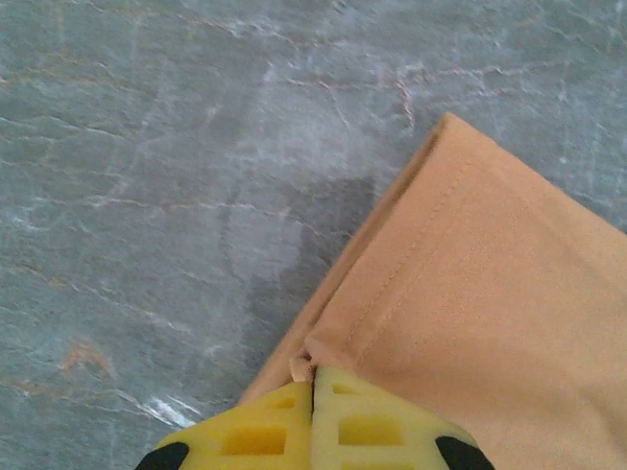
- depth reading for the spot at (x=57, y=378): 14 cm
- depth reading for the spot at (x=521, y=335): 13 cm
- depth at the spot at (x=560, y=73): 13 cm
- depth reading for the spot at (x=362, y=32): 13 cm
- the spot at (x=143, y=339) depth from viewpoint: 14 cm
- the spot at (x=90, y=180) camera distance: 14 cm
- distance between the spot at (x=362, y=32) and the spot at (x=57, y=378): 16 cm
